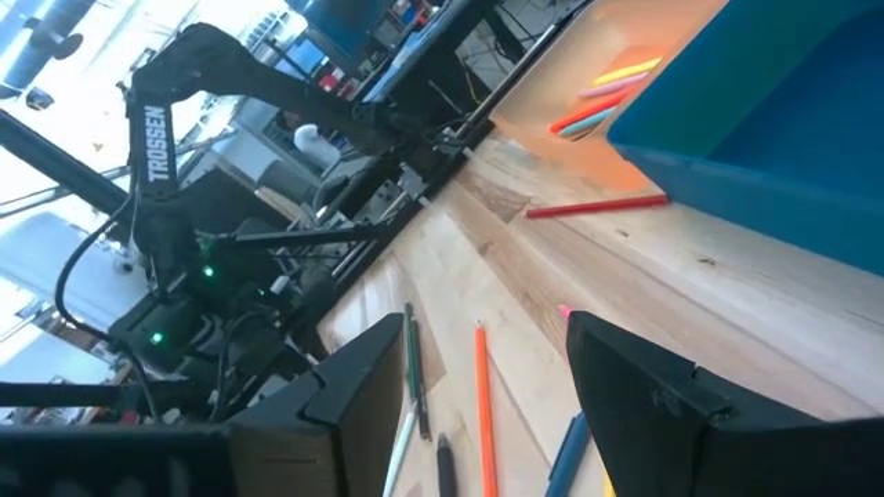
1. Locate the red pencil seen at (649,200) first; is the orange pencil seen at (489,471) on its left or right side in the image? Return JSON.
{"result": "left"}
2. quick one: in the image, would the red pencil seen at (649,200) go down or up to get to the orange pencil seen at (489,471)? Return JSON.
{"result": "down"}
